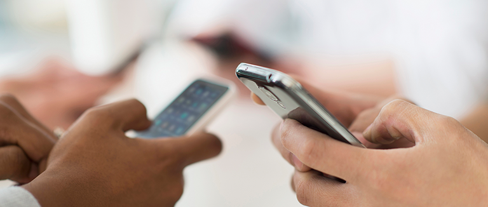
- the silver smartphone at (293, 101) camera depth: 0.236 m
